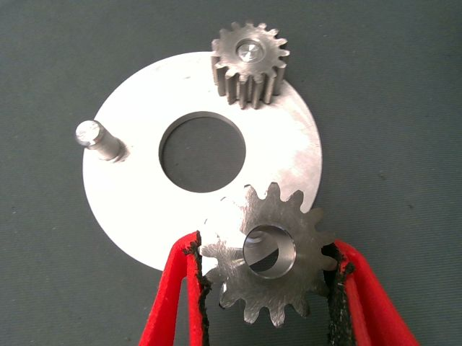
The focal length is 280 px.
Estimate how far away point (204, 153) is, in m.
0.165
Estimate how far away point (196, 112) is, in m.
0.166
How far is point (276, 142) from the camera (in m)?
0.160
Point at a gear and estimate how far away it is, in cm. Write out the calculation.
Pixel: (249, 58)
Edge pixels: (250, 21), (250, 101)
Apparent size = 101 - 21 = 80 px
Physical size ≈ 4.1 cm
Distance from the camera = focal length × physical size / apparent size = 280 × 4.1 / 80 = 14.3 cm
